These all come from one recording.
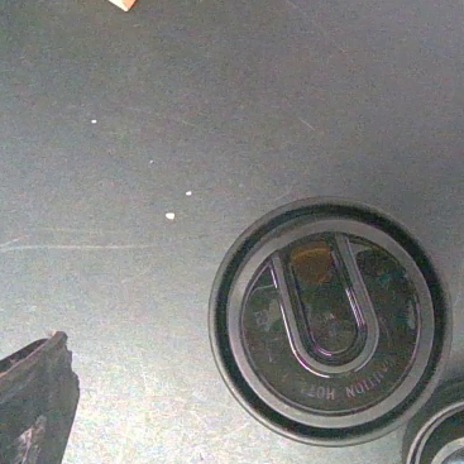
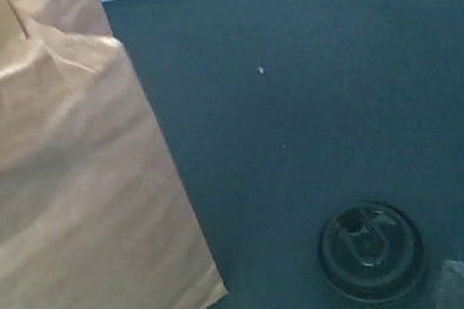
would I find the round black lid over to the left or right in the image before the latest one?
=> Right.
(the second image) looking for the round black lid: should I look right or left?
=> Right.
